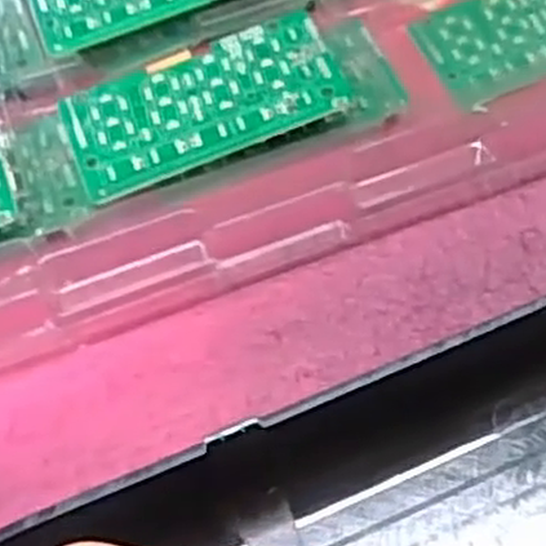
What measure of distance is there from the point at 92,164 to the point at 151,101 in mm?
31

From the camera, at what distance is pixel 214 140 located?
31.9cm

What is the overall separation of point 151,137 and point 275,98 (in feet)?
0.145

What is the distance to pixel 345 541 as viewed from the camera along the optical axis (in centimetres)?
26.3

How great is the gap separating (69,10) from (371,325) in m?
0.168

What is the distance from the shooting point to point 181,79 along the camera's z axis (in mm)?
332

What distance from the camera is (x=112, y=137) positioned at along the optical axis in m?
0.325

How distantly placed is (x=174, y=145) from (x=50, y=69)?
0.203ft

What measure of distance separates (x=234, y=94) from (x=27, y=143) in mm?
72

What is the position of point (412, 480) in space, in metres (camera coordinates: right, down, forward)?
(0.042, 0.062, 0.270)

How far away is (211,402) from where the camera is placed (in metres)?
0.293

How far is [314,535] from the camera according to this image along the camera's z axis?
10.39 inches

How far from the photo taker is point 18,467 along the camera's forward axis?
286mm

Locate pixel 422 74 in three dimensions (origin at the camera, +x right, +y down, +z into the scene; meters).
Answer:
(0.056, -0.074, 0.346)

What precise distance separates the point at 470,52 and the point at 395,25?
3.2 centimetres

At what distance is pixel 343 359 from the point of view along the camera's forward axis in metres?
0.296

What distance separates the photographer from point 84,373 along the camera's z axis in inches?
11.83

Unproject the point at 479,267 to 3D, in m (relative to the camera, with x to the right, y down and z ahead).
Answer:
(0.070, -0.002, 0.310)
